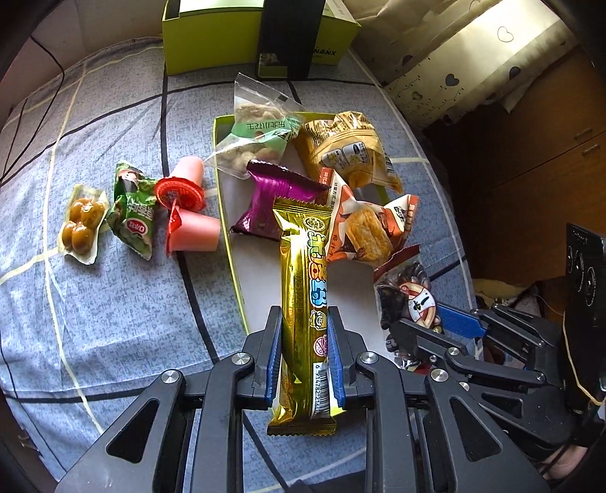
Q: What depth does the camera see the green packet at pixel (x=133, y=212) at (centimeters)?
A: 14.9
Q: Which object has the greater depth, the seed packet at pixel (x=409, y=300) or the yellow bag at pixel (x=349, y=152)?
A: yellow bag
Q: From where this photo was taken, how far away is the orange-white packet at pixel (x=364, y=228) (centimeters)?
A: 16.9
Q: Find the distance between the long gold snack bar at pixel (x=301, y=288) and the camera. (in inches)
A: 4.2
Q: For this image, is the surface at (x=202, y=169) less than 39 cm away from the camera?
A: yes
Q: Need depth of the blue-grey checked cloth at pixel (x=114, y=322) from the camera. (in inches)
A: 6.0
